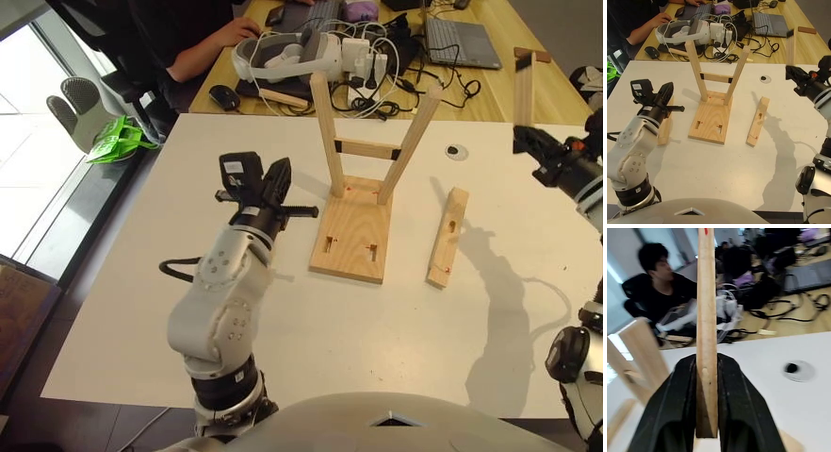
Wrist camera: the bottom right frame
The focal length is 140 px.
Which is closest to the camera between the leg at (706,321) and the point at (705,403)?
the point at (705,403)
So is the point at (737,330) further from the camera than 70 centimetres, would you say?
Nope.
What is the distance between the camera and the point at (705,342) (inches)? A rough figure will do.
The camera is 3 inches from the point at (705,342).
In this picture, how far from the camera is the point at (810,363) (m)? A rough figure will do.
The point at (810,363) sits about 0.29 metres away.
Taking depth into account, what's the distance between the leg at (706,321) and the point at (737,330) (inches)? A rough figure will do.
Estimated: 17 inches.
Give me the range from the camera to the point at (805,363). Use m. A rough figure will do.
It's 0.30 metres away.
